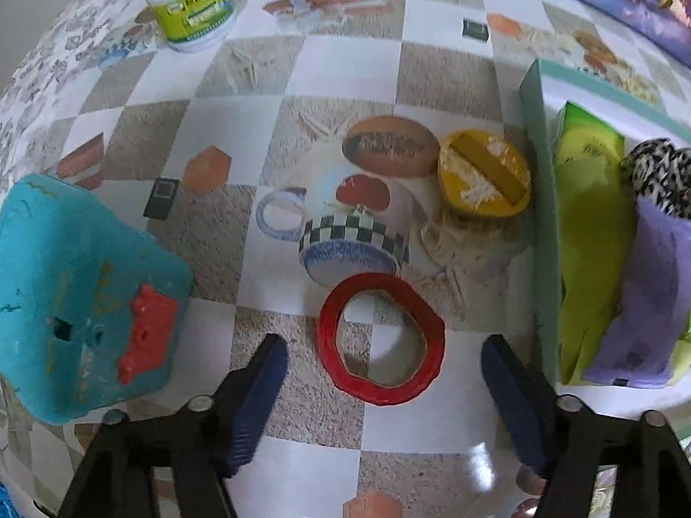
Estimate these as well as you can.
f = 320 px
The red ribbon roll measures 5.6 cm across.
From where the picture was taken, the red ribbon roll is about 13.3 cm away.
From the viewpoint of this photo, the white pill bottle is 13.8 cm away.
